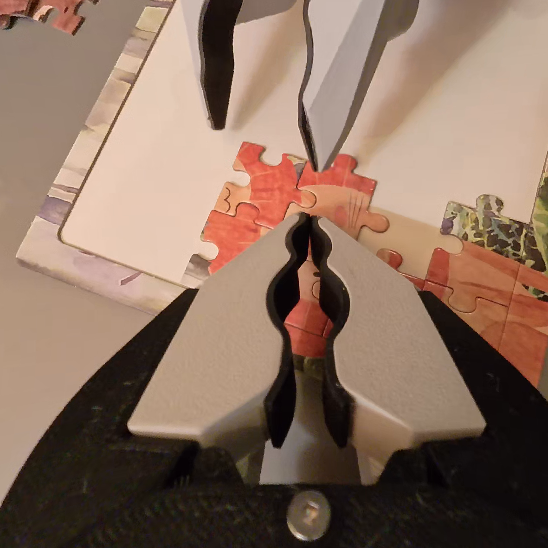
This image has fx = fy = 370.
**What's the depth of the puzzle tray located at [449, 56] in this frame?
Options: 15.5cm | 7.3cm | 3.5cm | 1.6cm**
15.5cm

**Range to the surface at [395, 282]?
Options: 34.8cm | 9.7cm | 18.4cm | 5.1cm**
9.7cm

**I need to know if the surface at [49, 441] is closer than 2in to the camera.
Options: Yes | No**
No

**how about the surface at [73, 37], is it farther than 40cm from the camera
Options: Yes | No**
No

